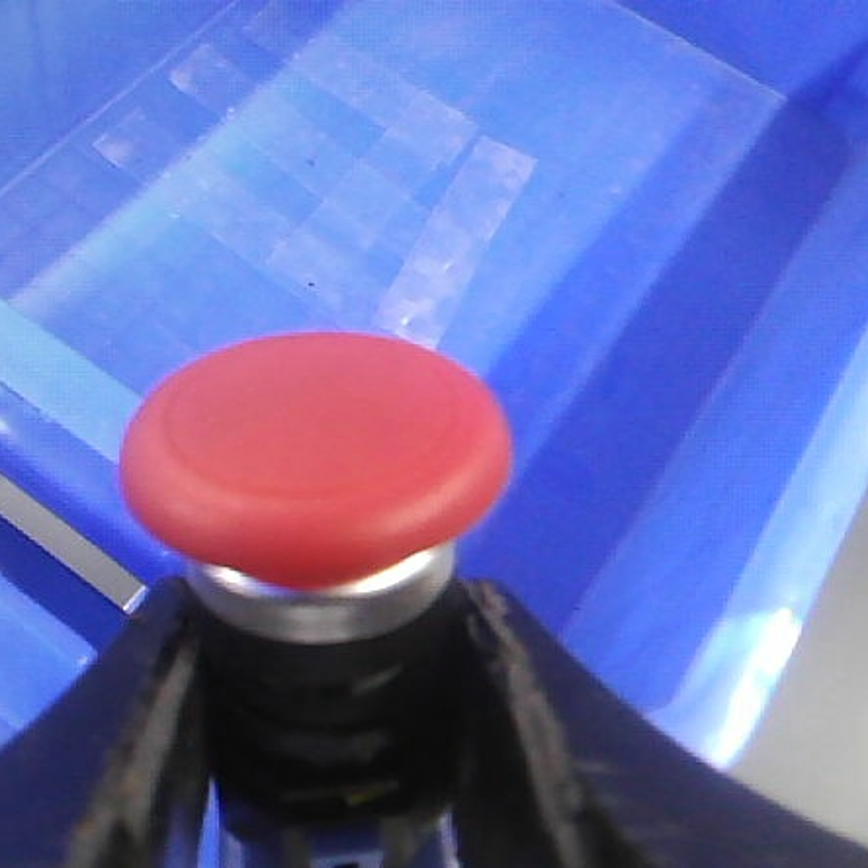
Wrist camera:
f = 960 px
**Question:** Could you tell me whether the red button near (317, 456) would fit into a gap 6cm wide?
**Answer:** yes

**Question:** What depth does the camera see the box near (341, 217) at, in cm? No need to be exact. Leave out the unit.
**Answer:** 44

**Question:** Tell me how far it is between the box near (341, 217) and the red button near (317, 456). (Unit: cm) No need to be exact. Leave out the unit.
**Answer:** 36

